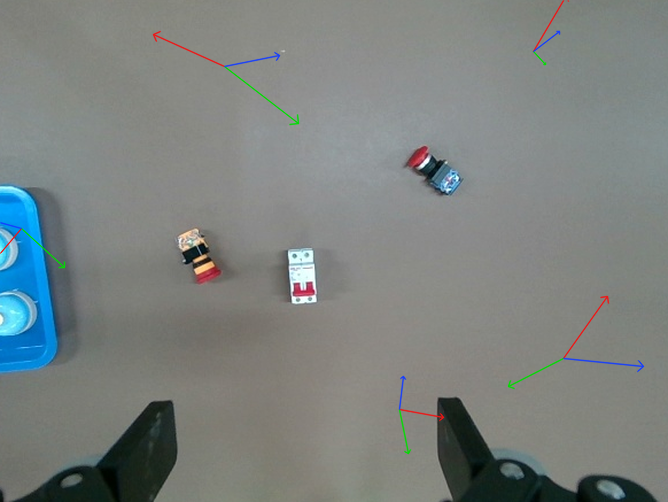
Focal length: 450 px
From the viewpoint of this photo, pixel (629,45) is 0.679 metres away.
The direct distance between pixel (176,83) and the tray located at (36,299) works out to 0.378 metres.
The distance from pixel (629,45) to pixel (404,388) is 0.647 metres.
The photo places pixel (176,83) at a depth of 0.633 metres.
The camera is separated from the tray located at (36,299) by 0.652 metres.
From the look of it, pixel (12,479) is 0.690 metres from the camera.
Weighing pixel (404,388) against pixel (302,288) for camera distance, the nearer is pixel (302,288).
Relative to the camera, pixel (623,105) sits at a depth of 0.691 metres.
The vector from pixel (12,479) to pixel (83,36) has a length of 0.676 metres.
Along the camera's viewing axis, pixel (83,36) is 0.614 metres out.
